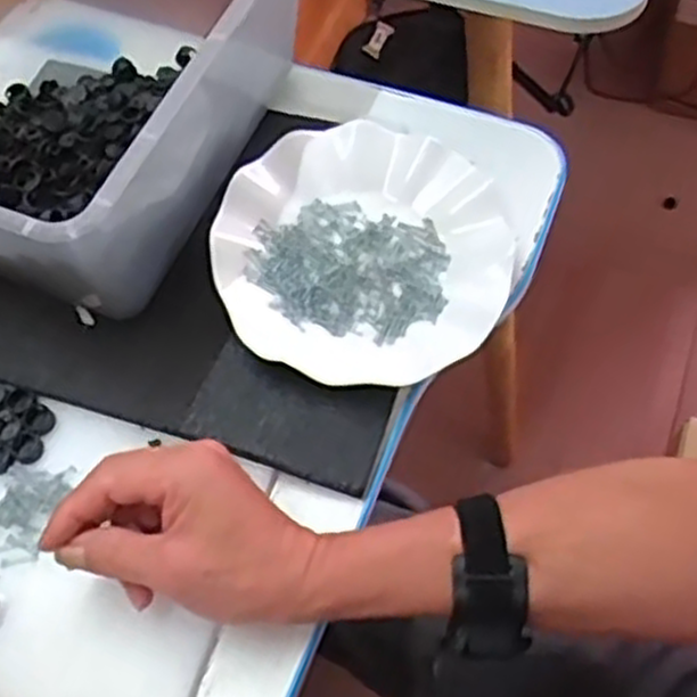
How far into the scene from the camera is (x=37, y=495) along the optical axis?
20.02 inches

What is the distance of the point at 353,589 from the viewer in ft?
1.43

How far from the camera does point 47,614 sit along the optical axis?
48.7 cm

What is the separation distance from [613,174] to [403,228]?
93.1 centimetres

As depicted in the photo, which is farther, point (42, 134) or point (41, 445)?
point (42, 134)

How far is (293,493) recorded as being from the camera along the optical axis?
1.701 ft

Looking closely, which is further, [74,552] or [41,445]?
[41,445]

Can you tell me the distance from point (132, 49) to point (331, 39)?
0.98m

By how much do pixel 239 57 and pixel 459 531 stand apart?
0.40m

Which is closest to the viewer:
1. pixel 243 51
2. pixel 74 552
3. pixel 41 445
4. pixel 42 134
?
pixel 74 552

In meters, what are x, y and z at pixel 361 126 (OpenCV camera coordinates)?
(0.009, -0.150, 0.574)

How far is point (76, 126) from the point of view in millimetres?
587

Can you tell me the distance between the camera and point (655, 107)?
1.34 m

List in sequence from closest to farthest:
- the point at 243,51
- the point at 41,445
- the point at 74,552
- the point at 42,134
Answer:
1. the point at 74,552
2. the point at 41,445
3. the point at 42,134
4. the point at 243,51

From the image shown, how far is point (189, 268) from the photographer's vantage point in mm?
548

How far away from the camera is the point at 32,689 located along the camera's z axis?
0.48 meters

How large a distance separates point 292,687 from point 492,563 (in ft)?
0.41

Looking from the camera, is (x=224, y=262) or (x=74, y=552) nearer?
(x=74, y=552)

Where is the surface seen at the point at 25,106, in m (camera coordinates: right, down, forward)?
(-0.233, -0.176, 0.619)

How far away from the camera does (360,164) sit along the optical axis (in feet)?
1.89

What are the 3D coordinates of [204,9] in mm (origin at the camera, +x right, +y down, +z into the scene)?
(-116, -273, 679)

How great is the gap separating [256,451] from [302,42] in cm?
125.6

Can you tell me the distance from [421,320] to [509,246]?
0.08 metres
